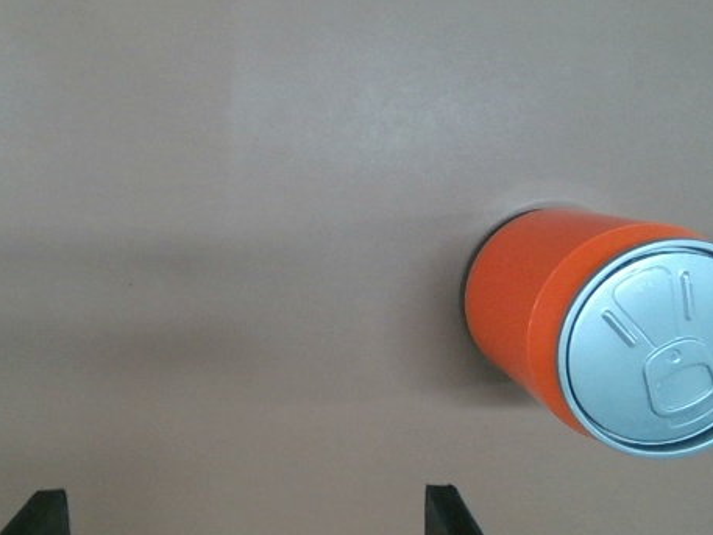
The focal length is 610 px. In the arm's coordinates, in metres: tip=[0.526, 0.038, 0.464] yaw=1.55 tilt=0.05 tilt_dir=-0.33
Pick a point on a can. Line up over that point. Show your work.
Can: at (620, 337)
Spot straight below the gripper: (279, 259)
Gap right in the picture ≈ 0.250 m
Gap up in the picture ≈ -0.033 m
Picture right, in the arm's axes = (cos(yaw), sin(yaw)) = (cos(1.55), sin(1.55)) = (0.021, 1.000)
Picture up, in the arm's axes = (-sin(yaw), cos(yaw)) = (-1.000, 0.021)
Move = gap right · picture right + gap up · picture up = 0.250 · (0.021, 1.000) + (-0.033) · (-1.000, 0.021) = (0.038, 0.249) m
Target = tip + move = (0.526, 0.038) + (0.038, 0.249) = (0.564, 0.287) m
Length of the move = √(0.038² + 0.249²) = 0.252 m
Lined up before the move (within 0.02 m)? 0.252 ≥ 0.02, so no
